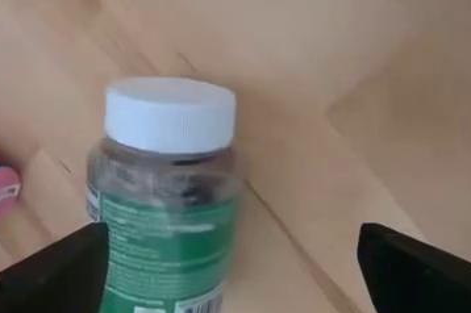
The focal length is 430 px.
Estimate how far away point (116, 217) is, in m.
0.154
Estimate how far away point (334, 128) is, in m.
0.174
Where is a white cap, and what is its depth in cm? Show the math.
Position in the image: (170, 115)
Endpoints: (105, 115), (234, 115)
Size in the image = 234 - 105 = 129 px
Actual size ≈ 4.7 cm
Depth = focal length · actual size / size in the image = 430 · 4.7 / 129 = 15.7 cm
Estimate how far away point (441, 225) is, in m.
0.168
